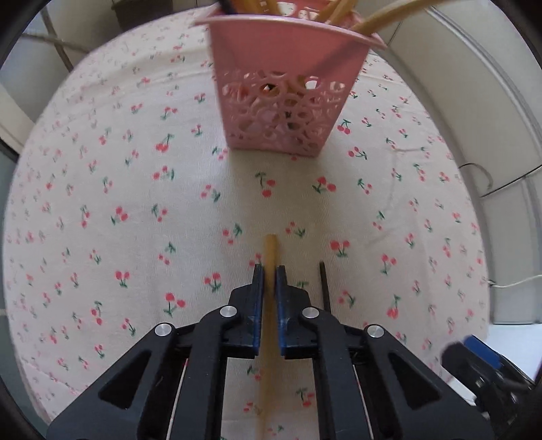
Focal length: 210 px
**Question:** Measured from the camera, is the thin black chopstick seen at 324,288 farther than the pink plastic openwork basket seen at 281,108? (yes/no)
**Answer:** yes

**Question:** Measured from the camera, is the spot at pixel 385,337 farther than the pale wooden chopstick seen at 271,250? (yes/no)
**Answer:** no

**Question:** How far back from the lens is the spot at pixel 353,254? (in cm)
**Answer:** About 13.5 centimeters.

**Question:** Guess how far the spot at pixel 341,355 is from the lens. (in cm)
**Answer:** Roughly 5.5 centimeters from the viewpoint.

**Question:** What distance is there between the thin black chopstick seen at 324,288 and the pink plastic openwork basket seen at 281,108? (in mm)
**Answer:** 112 millimeters or so.

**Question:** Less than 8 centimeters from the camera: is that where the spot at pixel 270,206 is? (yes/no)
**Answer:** no

